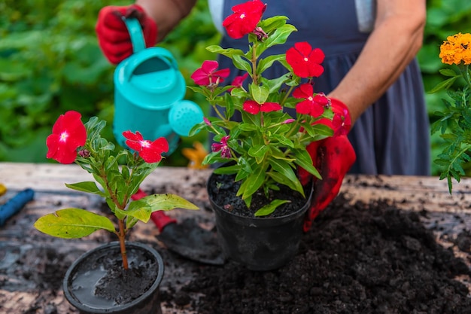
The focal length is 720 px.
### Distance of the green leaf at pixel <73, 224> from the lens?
896 mm

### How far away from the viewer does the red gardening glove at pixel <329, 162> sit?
1040 mm

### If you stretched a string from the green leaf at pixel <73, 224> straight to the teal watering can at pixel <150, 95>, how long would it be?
284 mm

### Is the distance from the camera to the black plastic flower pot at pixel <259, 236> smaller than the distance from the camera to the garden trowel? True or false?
true

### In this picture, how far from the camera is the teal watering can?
1107 mm

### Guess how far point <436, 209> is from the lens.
1161 mm

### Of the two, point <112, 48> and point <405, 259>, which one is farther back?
point <112, 48>

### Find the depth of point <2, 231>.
1177 mm

